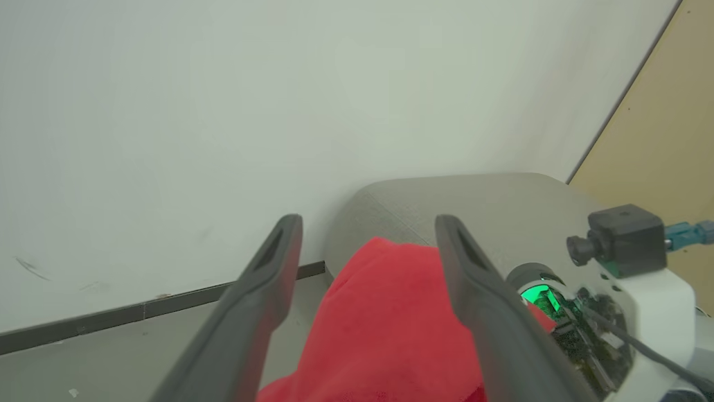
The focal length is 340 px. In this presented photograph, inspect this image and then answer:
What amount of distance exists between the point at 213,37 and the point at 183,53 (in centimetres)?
4.6

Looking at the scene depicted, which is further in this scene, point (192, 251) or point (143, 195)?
point (192, 251)

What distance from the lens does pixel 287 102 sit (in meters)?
0.585

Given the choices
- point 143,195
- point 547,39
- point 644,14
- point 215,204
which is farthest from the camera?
point 644,14

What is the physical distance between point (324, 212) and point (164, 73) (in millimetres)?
444

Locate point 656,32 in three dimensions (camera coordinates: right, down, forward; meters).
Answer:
(1.348, -0.754, 1.381)

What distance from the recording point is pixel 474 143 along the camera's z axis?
100.6 centimetres

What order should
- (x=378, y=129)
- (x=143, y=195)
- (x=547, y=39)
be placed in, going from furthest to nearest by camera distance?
(x=547, y=39), (x=378, y=129), (x=143, y=195)

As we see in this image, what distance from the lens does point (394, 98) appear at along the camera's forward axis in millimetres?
721

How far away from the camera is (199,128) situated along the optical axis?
53.1 centimetres

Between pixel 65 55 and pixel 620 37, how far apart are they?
5.344ft

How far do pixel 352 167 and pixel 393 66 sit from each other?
9.30 inches

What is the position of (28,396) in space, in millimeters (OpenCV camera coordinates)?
(-489, 291, 518)

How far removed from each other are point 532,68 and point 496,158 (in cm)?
31.6

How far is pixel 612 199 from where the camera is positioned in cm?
164.7

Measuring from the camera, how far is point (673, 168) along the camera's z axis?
57.07 inches

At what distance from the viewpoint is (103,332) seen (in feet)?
2.101

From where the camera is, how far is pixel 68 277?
554mm

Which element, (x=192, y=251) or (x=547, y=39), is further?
(x=547, y=39)

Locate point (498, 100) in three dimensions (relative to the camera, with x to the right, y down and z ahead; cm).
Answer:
(40.8, -29.0, 95.3)

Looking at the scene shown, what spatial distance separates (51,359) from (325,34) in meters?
0.693

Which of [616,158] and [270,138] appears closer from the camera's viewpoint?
[270,138]

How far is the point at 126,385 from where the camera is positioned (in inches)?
22.79
